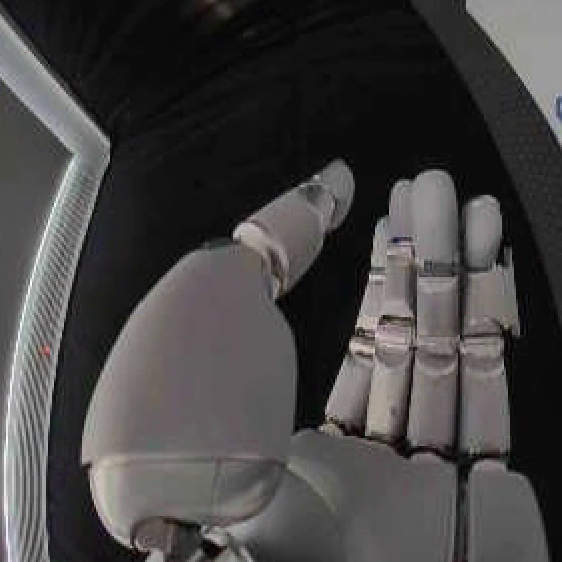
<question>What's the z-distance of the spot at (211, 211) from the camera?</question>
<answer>89.7 centimetres</answer>
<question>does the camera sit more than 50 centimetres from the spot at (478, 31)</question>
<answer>no</answer>
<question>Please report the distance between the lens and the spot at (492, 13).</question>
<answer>18.6 centimetres</answer>
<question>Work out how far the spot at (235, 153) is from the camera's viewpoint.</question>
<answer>92.9 centimetres</answer>
